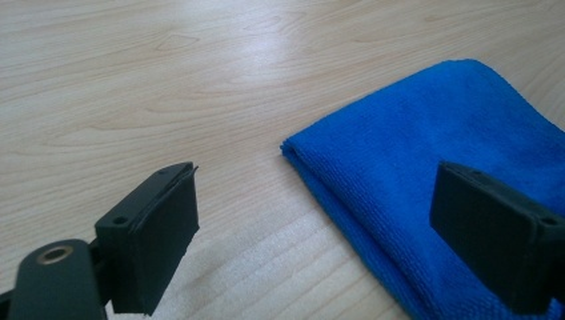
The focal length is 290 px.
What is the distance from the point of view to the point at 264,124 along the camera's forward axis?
17.7 cm

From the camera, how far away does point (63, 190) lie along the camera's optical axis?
13.8 centimetres

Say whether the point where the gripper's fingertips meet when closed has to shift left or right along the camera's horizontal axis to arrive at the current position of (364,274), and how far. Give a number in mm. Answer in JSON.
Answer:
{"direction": "right", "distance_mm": 29}

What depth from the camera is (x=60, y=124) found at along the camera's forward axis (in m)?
0.157

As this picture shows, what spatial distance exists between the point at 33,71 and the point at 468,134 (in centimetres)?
26.7

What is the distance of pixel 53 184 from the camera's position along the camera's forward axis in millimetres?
138

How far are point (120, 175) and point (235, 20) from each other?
15.4cm

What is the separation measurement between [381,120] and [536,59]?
0.217 m

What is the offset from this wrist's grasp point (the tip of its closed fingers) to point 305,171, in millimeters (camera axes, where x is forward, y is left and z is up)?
(39, -2, 2)

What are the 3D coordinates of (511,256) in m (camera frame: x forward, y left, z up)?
(0.067, -0.053, -0.023)

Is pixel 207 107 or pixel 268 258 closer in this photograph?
pixel 268 258

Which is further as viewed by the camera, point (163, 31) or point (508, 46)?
point (508, 46)

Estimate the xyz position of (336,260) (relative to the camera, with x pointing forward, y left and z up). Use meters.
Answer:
(0.138, -0.025, -0.048)

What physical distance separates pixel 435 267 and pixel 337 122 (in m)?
0.084

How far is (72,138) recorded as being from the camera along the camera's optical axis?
15.4 centimetres

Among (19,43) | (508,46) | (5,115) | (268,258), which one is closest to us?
(268,258)

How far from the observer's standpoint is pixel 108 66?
0.185 m

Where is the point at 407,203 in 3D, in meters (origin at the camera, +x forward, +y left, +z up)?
(0.142, -0.061, -0.021)

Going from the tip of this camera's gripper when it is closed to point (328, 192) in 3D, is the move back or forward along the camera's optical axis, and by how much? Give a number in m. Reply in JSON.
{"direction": "forward", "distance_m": 0.032}

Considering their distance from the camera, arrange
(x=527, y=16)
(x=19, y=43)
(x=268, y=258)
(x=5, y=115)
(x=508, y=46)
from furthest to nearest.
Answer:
(x=527, y=16)
(x=508, y=46)
(x=19, y=43)
(x=5, y=115)
(x=268, y=258)

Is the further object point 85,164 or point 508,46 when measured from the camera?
point 508,46

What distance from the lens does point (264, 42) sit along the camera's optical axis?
0.221 metres

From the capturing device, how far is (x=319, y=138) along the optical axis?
0.492ft

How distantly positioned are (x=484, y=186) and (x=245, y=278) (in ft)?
0.321

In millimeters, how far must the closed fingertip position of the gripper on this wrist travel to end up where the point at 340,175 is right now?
32

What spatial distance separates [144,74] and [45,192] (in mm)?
90

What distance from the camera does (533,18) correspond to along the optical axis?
1.015ft
